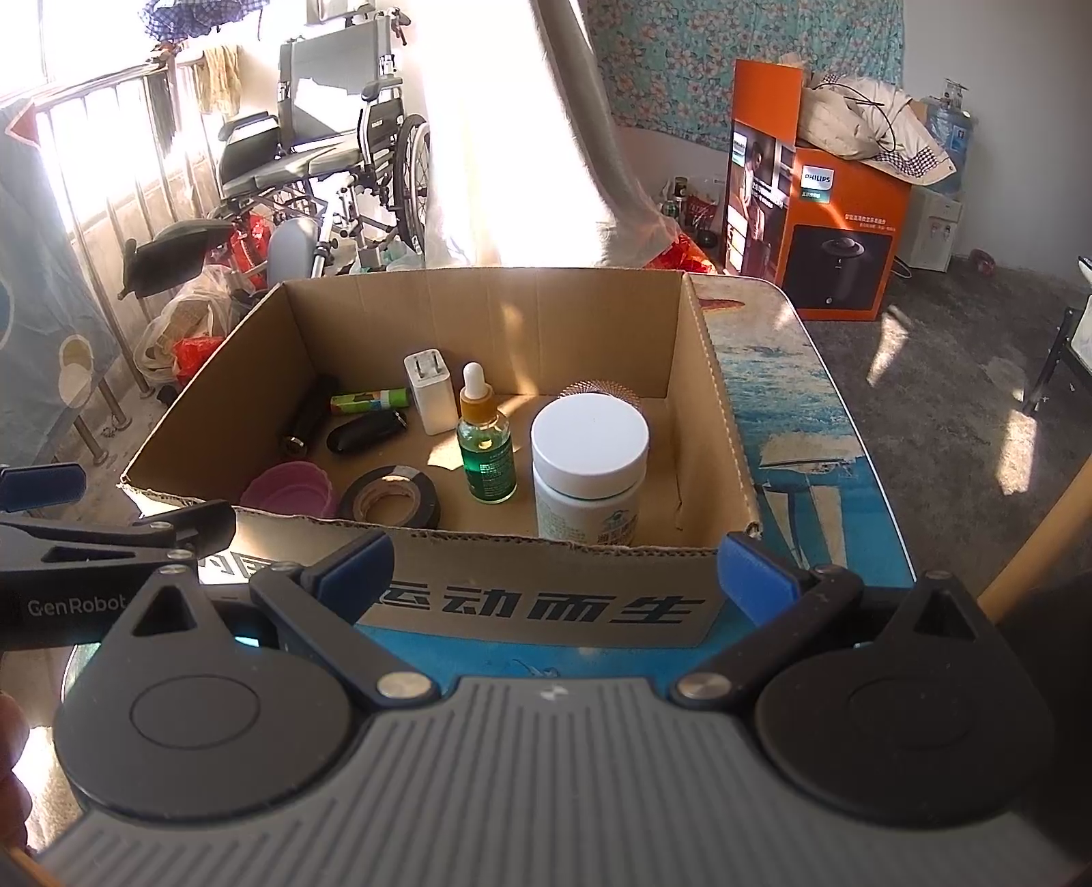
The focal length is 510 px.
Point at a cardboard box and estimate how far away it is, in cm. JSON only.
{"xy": [540, 331], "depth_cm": 37.8}
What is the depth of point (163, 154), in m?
1.209
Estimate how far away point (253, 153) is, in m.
1.267
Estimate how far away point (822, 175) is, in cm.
109.2
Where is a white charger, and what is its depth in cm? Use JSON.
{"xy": [430, 380], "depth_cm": 36.1}
